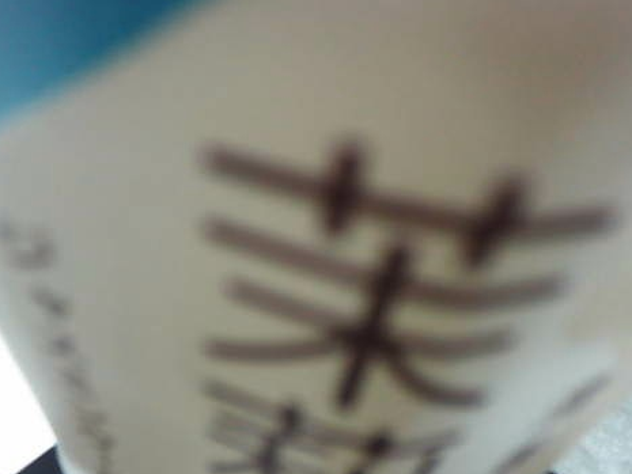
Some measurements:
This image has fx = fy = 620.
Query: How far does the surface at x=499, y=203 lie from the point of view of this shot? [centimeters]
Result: 4.2 cm.
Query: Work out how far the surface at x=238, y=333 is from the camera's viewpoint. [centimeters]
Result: 4.3 cm.
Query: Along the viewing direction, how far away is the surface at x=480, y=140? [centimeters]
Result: 4.1 cm.
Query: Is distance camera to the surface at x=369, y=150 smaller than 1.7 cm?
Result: No.
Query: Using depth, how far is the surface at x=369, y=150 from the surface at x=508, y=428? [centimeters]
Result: 2.6 cm.
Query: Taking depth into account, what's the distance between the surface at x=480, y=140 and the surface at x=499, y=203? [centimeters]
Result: 0.4 cm.
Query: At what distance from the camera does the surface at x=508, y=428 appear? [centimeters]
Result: 5.0 cm.
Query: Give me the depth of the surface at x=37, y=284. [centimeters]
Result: 4.5 cm.
